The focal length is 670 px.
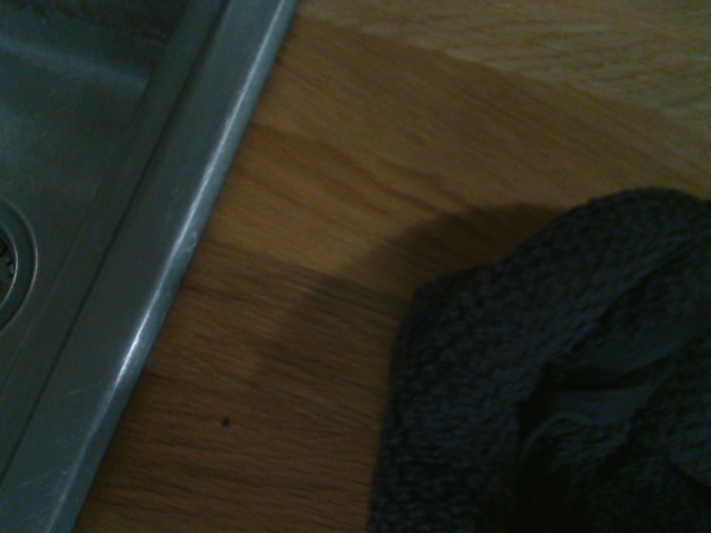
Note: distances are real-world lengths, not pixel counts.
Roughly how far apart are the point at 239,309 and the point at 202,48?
0.319ft

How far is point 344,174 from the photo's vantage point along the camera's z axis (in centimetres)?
23.8

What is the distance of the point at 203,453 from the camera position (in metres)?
0.217

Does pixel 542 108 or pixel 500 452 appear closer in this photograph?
pixel 500 452

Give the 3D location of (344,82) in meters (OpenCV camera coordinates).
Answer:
(-0.004, -0.065, 0.247)

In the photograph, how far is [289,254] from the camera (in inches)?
9.13

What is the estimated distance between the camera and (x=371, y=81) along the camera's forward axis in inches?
9.69

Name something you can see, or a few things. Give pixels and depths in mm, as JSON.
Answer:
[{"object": "cloth", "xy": [556, 389], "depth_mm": 180}]

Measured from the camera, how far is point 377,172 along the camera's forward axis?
0.779ft

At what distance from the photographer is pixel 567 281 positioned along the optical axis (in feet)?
0.555

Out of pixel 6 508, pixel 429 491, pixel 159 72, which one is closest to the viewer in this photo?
pixel 429 491

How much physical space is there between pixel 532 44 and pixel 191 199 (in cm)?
13.4

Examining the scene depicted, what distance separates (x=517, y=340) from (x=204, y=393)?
0.109 m

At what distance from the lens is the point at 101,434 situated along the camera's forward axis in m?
0.212

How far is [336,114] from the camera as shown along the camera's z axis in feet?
0.800

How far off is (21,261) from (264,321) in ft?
0.293

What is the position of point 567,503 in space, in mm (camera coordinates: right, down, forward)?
(56, 65, 182)

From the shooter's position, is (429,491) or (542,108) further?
(542,108)
